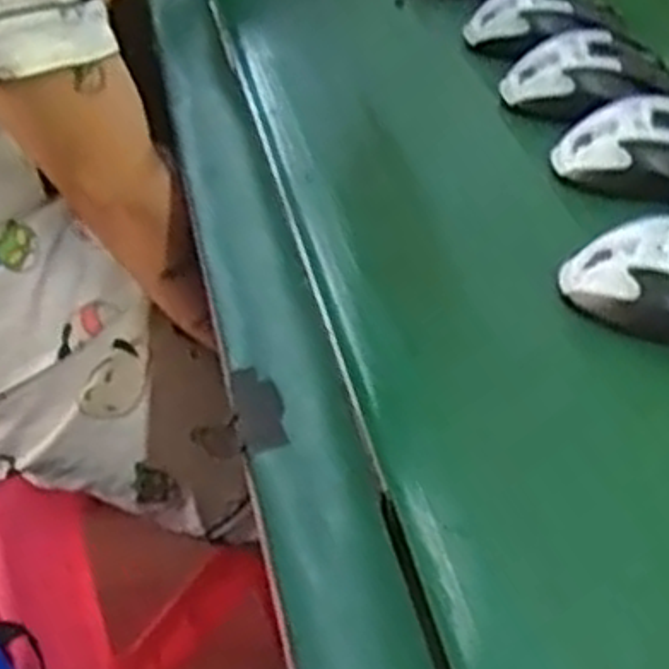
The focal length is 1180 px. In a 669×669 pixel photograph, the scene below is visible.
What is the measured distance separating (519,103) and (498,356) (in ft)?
0.747

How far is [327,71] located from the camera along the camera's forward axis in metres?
1.025

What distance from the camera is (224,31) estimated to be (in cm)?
101.1

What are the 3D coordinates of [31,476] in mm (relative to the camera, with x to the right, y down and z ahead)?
(-245, 115, 959)

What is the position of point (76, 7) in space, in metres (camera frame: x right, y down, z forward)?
(-0.165, -0.208, 0.751)

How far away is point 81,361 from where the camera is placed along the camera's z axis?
918mm

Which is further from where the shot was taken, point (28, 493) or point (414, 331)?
point (28, 493)

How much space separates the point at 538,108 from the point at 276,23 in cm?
38.8

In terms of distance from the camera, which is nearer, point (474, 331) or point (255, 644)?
point (474, 331)

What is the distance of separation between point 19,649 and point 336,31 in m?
0.588

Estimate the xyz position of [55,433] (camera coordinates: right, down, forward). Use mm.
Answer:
(-219, 78, 928)

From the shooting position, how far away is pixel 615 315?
24.78 inches

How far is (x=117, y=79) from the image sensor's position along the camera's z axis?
80.3cm

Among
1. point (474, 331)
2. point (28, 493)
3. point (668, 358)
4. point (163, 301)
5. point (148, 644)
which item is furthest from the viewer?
point (148, 644)

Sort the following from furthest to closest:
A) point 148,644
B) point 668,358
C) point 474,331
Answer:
point 148,644
point 474,331
point 668,358

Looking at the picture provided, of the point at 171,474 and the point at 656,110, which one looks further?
the point at 171,474

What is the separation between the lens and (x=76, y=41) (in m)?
0.758

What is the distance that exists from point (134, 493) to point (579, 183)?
0.454m

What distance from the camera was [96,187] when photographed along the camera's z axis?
0.816 m

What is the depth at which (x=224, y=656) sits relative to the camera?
1.359 meters

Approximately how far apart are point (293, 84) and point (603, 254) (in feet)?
1.323

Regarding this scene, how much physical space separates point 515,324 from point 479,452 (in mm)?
92

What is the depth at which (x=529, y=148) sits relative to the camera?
0.820 m
